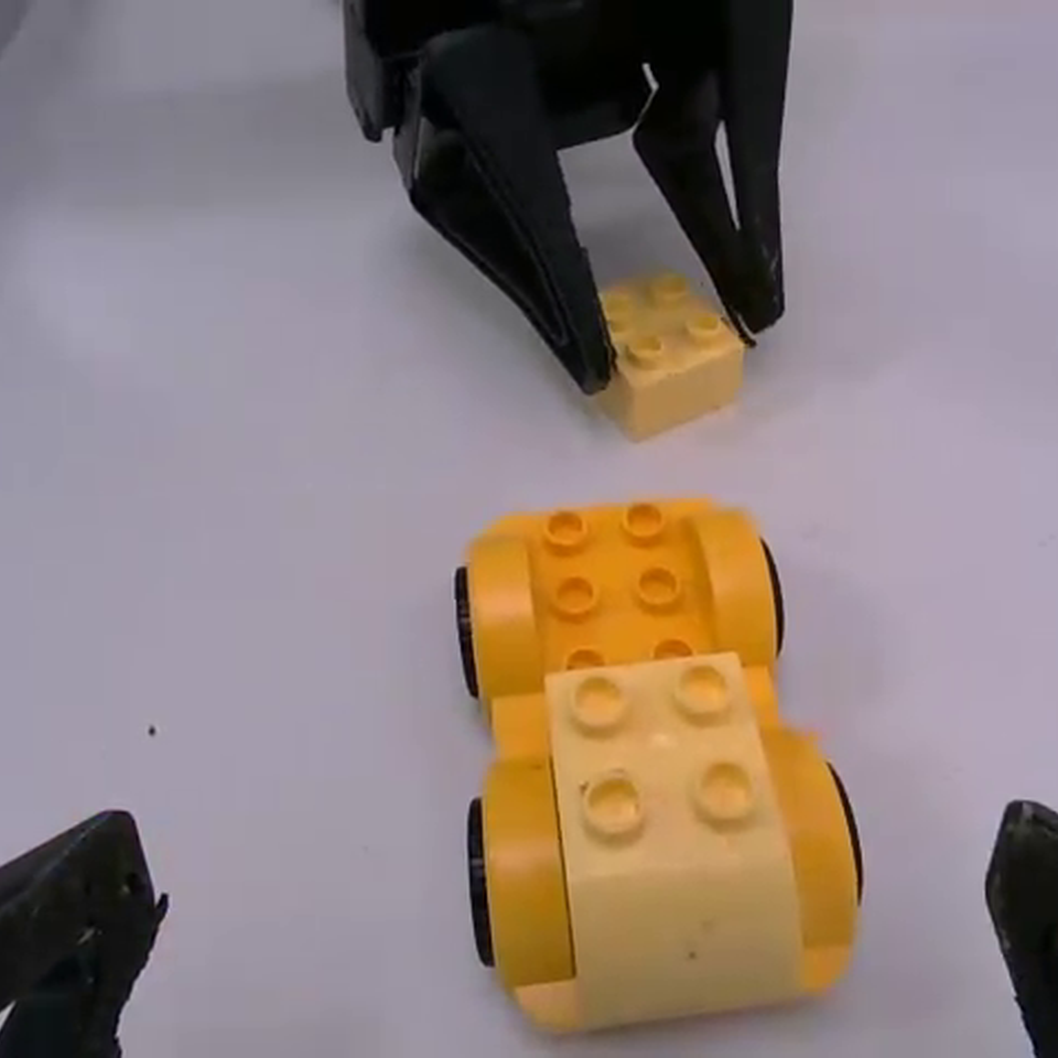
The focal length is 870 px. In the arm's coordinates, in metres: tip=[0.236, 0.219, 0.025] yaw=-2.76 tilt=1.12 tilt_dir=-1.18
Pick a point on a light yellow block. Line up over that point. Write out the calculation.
Light yellow block: at (684, 860)
Where the gripper would land: (574, 928)
Offset right in the image ~ 0.016 m
Offset up in the image ~ 0.008 m
Image right, in the arm's axes = (cos(yaw), sin(yaw)) = (cos(-2.76), sin(-2.76)) = (-0.928, -0.372)
Image up, in the arm's axes = (-sin(yaw), cos(yaw)) = (0.372, -0.928)
Move = offset right * image right + offset up * image up = 0.016 * (-0.928, -0.372) + 0.008 * (0.372, -0.928) = (-0.012, -0.013) m
Target = tip + move = (0.236, 0.219) + (-0.012, -0.013) = (0.224, 0.206) m
Distance to move = sqrt((-0.012)**2 + (-0.013)**2) = 0.018 m
Lined up to begin with (within 0.02 m)? 0.018 < 0.02, so yes
